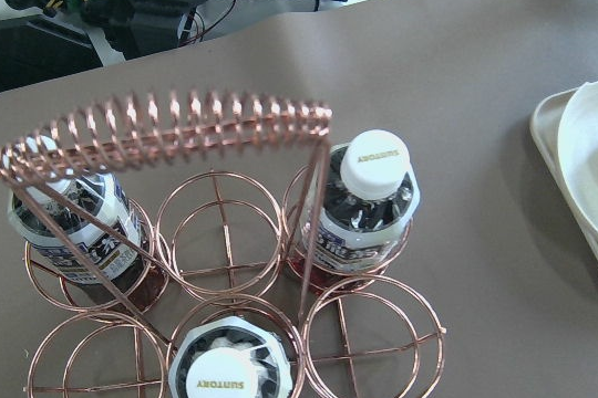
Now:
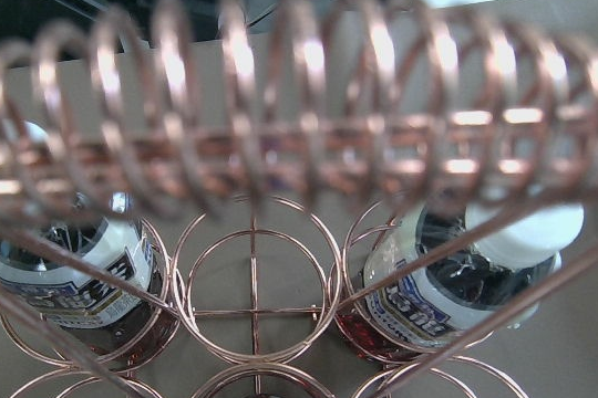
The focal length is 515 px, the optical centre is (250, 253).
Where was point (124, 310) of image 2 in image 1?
[123, 266]
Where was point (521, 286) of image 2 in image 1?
[388, 214]
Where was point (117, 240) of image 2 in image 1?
[111, 211]
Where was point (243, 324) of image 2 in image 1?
[222, 279]
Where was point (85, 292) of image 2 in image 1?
[93, 250]
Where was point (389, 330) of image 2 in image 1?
[320, 262]
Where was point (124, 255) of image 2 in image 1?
[117, 222]
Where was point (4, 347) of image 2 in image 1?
[34, 316]
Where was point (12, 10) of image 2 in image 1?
[6, 41]
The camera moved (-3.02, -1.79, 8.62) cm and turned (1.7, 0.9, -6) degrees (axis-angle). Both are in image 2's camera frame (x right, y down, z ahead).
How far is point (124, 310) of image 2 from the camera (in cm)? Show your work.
In image 1: (123, 266)
Lens distortion: small
With the camera's turn undone = (123, 266) rotated by (-1.7, -0.9, 6) degrees = (113, 268)
Parallax in y = 268 - 310 = -42 px
Pixels from centre = 268 - 253 = 15 px
Depth = (focal length × move down - pixels from centre × move ahead) / parallax = (515 × (-1.79) - 15 × 8.62) / (-42) = (-921.85 - 129.3) / (-42) = -1051.15 / (-42) = 25.0 cm
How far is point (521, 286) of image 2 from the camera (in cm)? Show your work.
In image 1: (388, 214)
Lens distortion: small
With the camera's turn undone = (388, 214) rotated by (-1.7, -0.9, 6) degrees = (382, 244)
Parallax in x = 382 - 521 = -139 px
Pixels from centre = 382 - 250 = 132 px
Depth = (focal length × move right - pixels from centre × move ahead) / parallax = (515 × (-3.02) - 132 × 8.62) / (-139) = (-1555.3 - 1137.84) / (-139) = -2693.14 / (-139) = 19.4 cm
